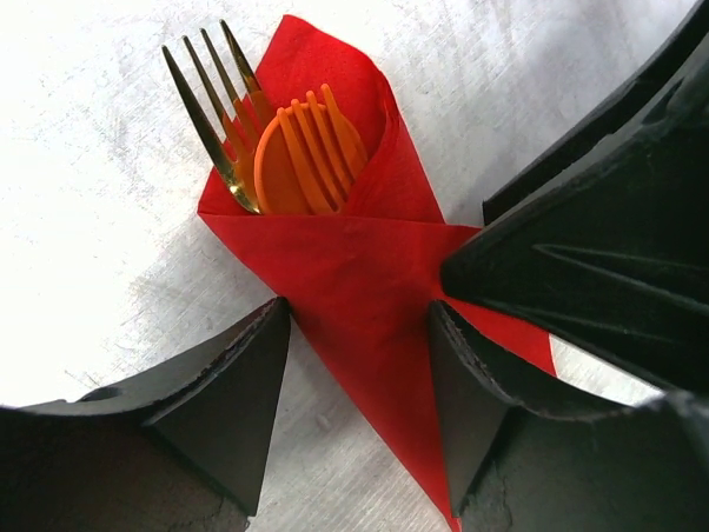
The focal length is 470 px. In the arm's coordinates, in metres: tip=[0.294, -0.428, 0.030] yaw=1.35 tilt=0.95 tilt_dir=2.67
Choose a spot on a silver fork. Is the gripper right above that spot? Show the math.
Silver fork: pixel (200, 118)
Spot straight below the gripper: (358, 307)
Gap right in the image ≈ -0.049 m
Gap up in the image ≈ 0.059 m
Image right, in the arm's axes = (cos(yaw), sin(yaw)) = (cos(1.35), sin(1.35)) = (0.219, 0.976)
Image up, in the arm's axes = (-sin(yaw), cos(yaw)) = (-0.976, 0.219)
Move = gap right × image right + gap up × image up = -0.049 × (0.219, 0.976) + 0.059 × (-0.976, 0.219) = (-0.068, -0.035) m
New position = tip + move = (0.294, -0.428) + (-0.068, -0.035) = (0.226, -0.463) m
Length of the move = √((-0.068)² + (-0.035)²) = 0.076 m
Lined up (within 0.02 m)? 0.076 ≥ 0.02, so no
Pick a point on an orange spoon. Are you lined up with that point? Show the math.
Orange spoon: pixel (280, 173)
Spot straight below the gripper: (358, 307)
Gap right in the image ≈ -0.026 m
Gap up in the image ≈ 0.041 m
Image right, in the arm's axes = (cos(yaw), sin(yaw)) = (cos(1.35), sin(1.35)) = (0.219, 0.976)
Image up, in the arm's axes = (-sin(yaw), cos(yaw)) = (-0.976, 0.219)
Move = gap right × image right + gap up × image up = -0.026 × (0.219, 0.976) + 0.041 × (-0.976, 0.219) = (-0.046, -0.016) m
New position = tip + move = (0.294, -0.428) + (-0.046, -0.016) = (0.248, -0.444) m
Length of the move = √((-0.046)² + (-0.016)²) = 0.049 m
Lined up (within 0.02 m)? 0.049 ≥ 0.02, so no
